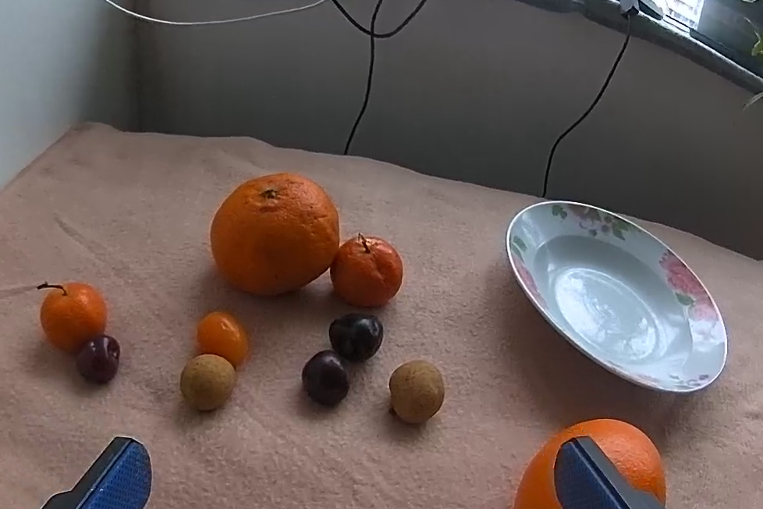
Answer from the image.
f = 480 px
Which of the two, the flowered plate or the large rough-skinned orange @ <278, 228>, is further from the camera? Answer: Probably the flowered plate.
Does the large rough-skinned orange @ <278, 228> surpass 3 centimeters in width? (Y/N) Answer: Y
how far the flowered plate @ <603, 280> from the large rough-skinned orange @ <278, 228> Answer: They're about 24.2 centimeters apart.
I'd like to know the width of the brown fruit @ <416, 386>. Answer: About 2.5 centimeters.
